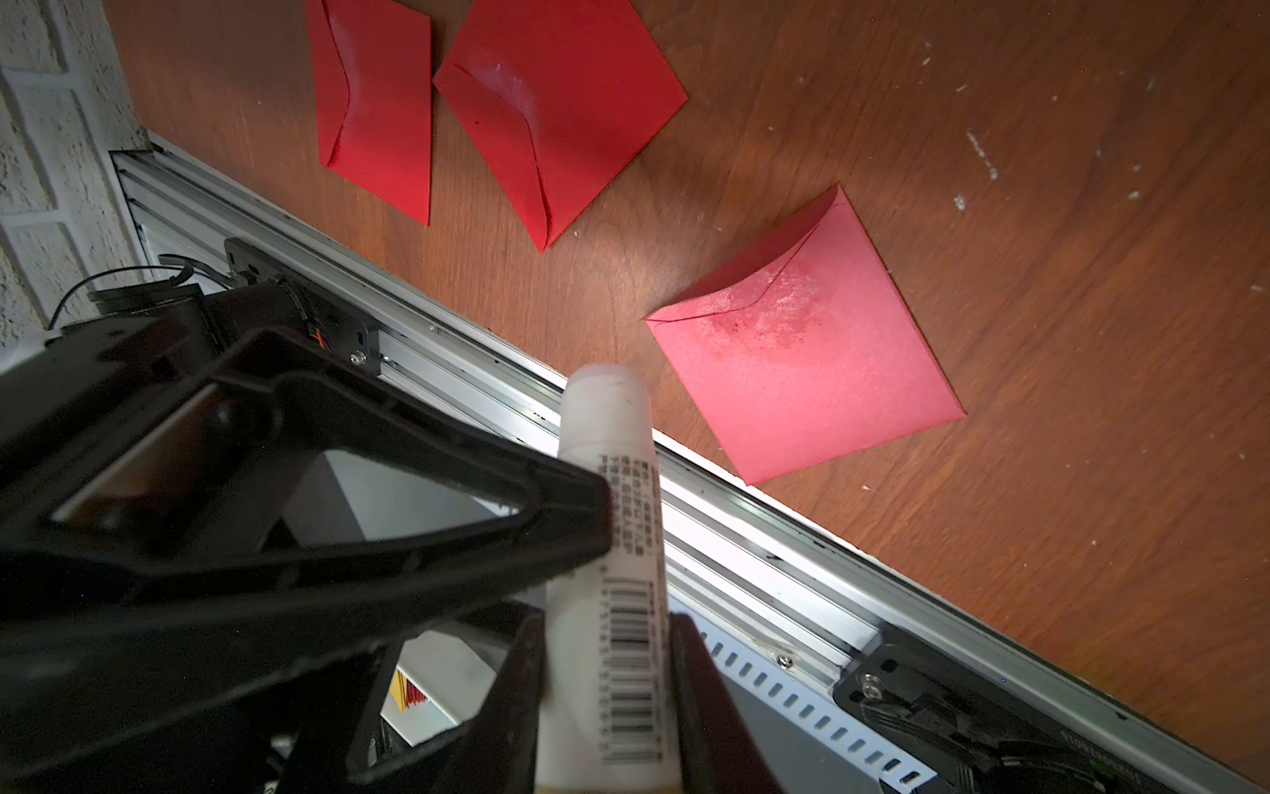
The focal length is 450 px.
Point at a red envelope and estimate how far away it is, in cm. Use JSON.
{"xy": [791, 340], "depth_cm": 21.0}
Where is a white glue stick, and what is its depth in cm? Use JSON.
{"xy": [606, 712], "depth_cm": 7.3}
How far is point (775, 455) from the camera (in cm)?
23.7
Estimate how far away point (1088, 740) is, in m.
0.22
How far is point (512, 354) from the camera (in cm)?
31.4
